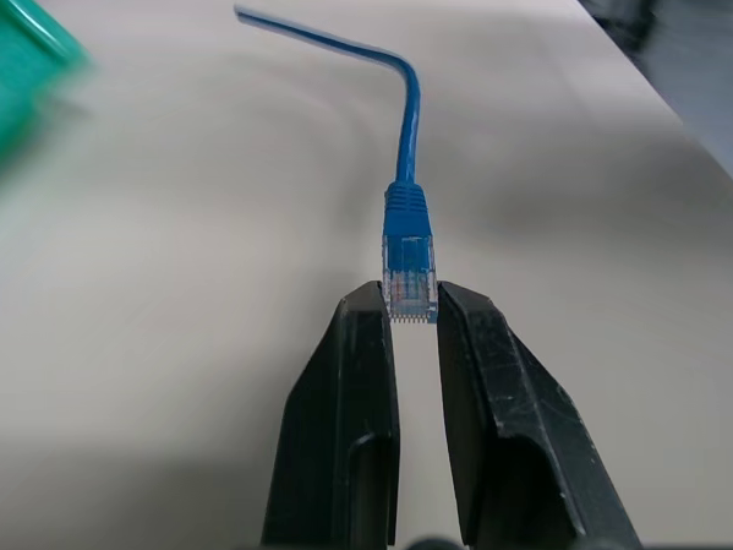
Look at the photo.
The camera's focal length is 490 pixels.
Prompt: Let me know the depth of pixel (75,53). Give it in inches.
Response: About 7.6 inches.

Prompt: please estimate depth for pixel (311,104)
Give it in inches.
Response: Roughly 8.7 inches from the viewpoint.

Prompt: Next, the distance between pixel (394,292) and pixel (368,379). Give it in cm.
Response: Looks like 3.4 centimeters.

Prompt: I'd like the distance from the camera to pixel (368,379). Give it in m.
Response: It's roughly 0.066 meters from the lens.

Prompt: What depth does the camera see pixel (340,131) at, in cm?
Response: Roughly 20.6 centimeters.

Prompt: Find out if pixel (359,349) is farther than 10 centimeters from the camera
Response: no

